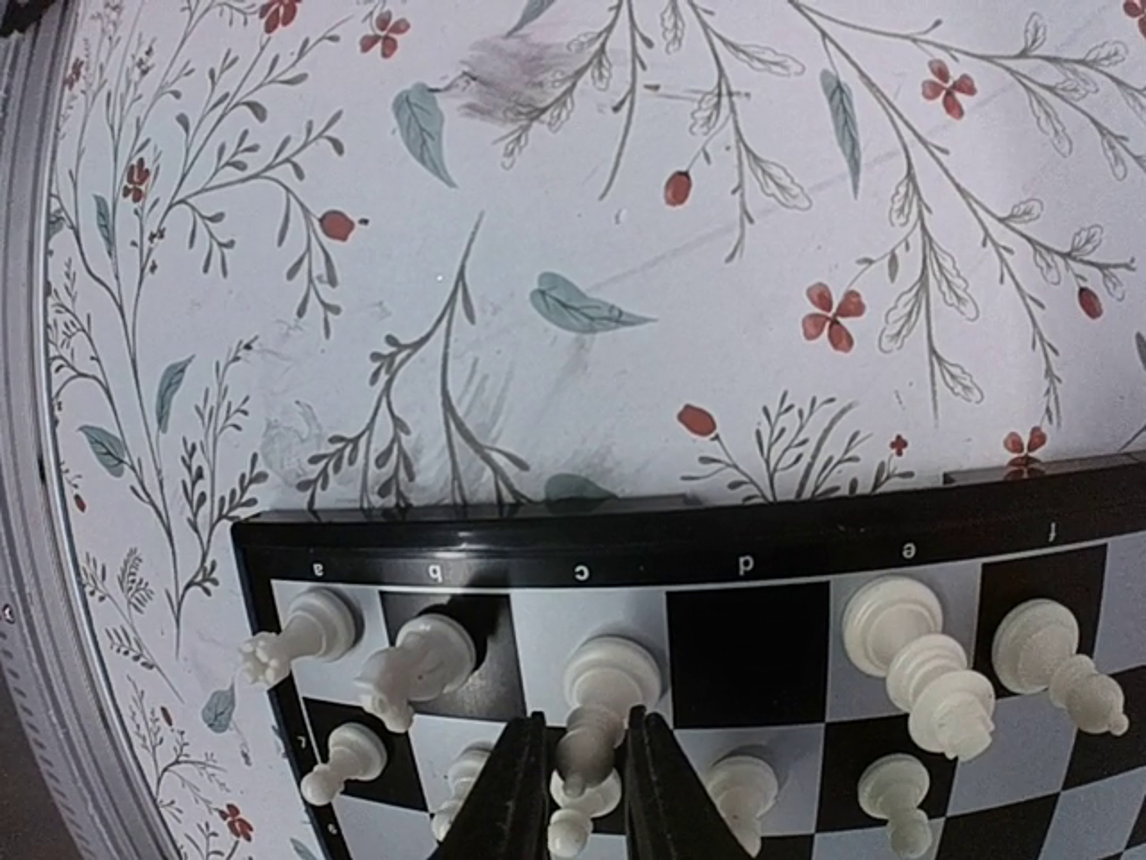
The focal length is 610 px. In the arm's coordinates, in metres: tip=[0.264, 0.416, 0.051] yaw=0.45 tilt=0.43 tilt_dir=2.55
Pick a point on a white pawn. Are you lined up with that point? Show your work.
White pawn: pixel (355, 753)
Going straight down, the gripper lands at: (600, 699)
Gap right in the picture: about -0.061 m
Gap up in the picture: about -0.027 m
Picture right, in the arm's axes = (cos(yaw), sin(yaw)) = (cos(0.45), sin(0.45)) = (0.900, 0.435)
Picture up, in the arm's axes = (-sin(yaw), cos(yaw)) = (-0.435, 0.900)
Move = gap right * picture right + gap up * picture up = -0.061 * (0.900, 0.435) + (-0.027) * (-0.435, 0.900) = (-0.043, -0.051) m
Target = tip + move = (0.264, 0.416) + (-0.043, -0.051) = (0.221, 0.365) m
Length of the move = sqrt((-0.043)^2 + (-0.051)^2) = 0.067 m
Lined up (within 0.02 m)? 0.067 >= 0.02, so no
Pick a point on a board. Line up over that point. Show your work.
Board: pixel (735, 592)
Going straight down, the gripper lands at: (600, 699)
Gap right in the picture: about 0.024 m
Gap up in the picture: about 0.020 m
Picture right, in the arm's axes = (cos(yaw), sin(yaw)) = (cos(0.45), sin(0.45)) = (0.900, 0.435)
Picture up, in the arm's axes = (-sin(yaw), cos(yaw)) = (-0.435, 0.900)
Move = gap right * picture right + gap up * picture up = 0.024 * (0.900, 0.435) + 0.020 * (-0.435, 0.900) = (0.013, 0.028) m
Target = tip + move = (0.264, 0.416) + (0.013, 0.028) = (0.277, 0.444) m
Length of the move = sqrt(0.013^2 + 0.028^2) = 0.031 m
Lined up already (within 0.02 m)? 0.031 >= 0.02, so no
